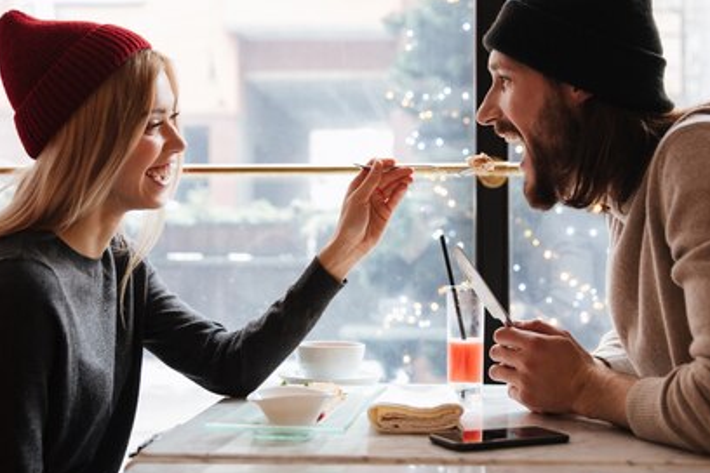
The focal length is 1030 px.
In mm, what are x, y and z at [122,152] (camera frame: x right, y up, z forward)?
(-347, 127, 1572)

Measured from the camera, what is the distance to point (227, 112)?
282 cm

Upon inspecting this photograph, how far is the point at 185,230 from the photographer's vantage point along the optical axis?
285 centimetres

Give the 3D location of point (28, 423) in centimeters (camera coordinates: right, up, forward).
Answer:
(-40, -23, 129)

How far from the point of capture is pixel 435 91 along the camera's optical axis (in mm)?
2748

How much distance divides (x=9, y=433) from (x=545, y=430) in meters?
0.64

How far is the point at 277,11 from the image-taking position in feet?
9.26

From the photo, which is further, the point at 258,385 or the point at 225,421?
the point at 258,385

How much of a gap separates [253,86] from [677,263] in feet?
6.01

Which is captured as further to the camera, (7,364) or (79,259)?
(79,259)

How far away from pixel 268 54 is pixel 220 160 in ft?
1.05

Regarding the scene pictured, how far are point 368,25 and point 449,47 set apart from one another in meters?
0.23

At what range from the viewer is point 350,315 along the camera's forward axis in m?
2.79

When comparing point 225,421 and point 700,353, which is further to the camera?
point 225,421

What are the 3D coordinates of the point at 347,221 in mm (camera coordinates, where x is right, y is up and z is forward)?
(-13, 26, 1794)

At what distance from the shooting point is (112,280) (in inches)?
65.0

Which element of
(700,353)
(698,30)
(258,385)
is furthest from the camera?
(698,30)

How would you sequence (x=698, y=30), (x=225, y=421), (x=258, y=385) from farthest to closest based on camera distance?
1. (x=698, y=30)
2. (x=258, y=385)
3. (x=225, y=421)

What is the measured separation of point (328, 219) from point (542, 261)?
580 millimetres

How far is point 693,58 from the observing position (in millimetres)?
2635

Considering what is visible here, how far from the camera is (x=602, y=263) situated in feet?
8.76

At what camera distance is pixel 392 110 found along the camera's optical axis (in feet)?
9.09

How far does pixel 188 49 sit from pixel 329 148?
0.48m
